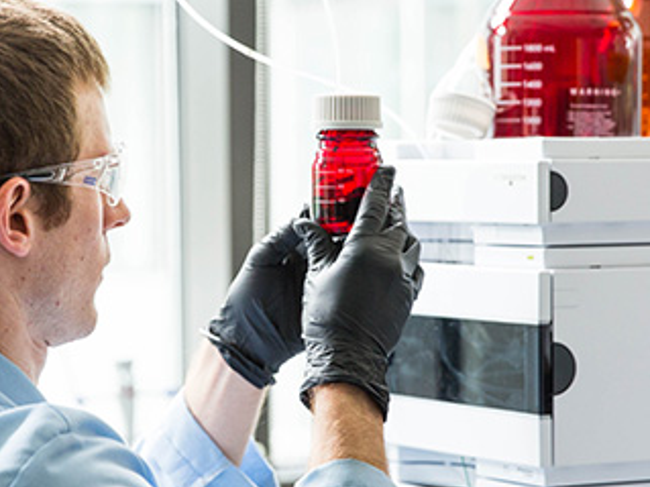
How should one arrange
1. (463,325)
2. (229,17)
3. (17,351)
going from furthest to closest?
(229,17)
(463,325)
(17,351)

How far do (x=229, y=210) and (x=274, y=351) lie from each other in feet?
2.88

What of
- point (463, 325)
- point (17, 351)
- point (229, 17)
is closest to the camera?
point (17, 351)

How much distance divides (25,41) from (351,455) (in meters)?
0.34

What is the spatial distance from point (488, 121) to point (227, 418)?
0.32 metres

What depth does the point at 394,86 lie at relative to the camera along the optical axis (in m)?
2.34

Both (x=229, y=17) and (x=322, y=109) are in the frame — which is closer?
(x=322, y=109)

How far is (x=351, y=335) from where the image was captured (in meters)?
1.16

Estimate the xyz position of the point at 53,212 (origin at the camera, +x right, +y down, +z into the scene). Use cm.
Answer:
(-18, -2, 111)

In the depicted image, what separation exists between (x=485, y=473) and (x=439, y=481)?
0.26ft

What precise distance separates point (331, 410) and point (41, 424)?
236 mm

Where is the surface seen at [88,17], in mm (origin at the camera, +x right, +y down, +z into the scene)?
(-312, -298, 2223)

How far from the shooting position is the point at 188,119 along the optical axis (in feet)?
7.32

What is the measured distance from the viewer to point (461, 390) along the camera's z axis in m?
1.34

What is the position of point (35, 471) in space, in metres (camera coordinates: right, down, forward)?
(-0.17, 0.13, 0.95)

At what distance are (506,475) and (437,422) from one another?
84 mm

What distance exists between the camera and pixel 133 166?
2252mm

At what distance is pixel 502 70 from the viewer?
4.55 ft

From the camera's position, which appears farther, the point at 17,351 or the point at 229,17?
the point at 229,17

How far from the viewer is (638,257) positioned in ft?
4.25

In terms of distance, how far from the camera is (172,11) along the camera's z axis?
224 cm

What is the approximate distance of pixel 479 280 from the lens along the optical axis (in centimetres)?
131

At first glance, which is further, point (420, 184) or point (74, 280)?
point (420, 184)
